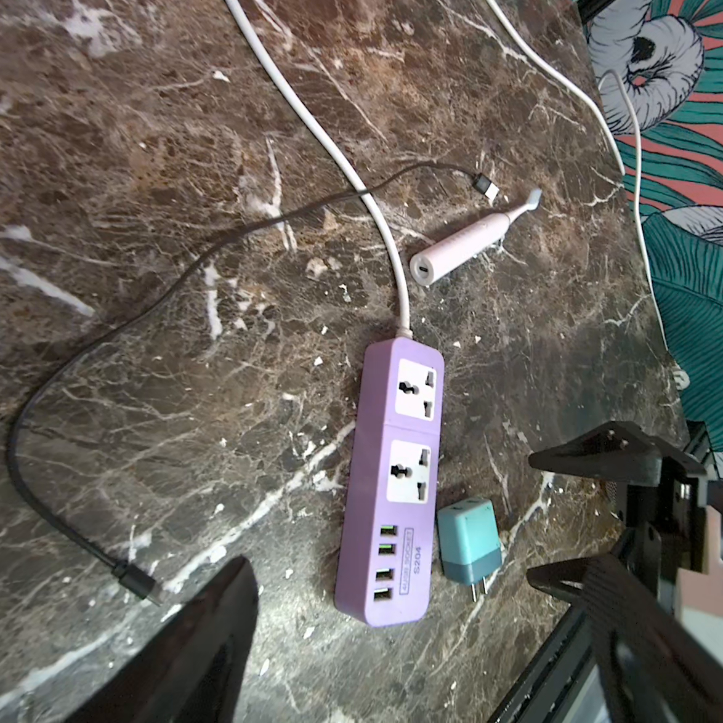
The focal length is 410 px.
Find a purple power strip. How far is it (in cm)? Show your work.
Position in the image: (386, 555)
Opposite edges: (350, 477), (435, 488)
Size in the image = √((435 - 350)² + (488 - 477)²) = 86 px
Physical size ≈ 5.5 cm
Distance from the camera = focal length · physical size / size in the image = 410 · 5.5 / 86 = 26.2 cm
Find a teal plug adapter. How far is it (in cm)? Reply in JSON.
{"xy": [468, 534], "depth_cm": 28.2}
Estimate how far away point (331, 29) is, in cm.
32.5
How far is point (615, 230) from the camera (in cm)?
63.5
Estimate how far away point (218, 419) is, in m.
0.223
